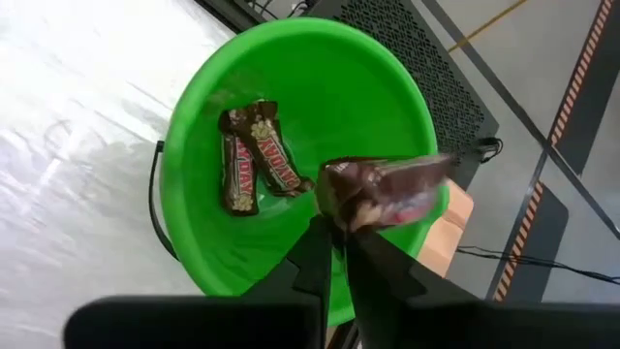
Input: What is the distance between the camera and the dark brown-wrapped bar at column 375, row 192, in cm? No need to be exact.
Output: 10 cm
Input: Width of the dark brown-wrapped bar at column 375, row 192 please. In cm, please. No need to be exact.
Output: 2 cm
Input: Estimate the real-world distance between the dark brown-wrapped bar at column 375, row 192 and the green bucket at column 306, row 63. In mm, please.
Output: 124 mm
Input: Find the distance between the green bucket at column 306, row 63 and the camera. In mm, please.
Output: 195 mm
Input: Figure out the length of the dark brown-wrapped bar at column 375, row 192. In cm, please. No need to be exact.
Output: 4 cm
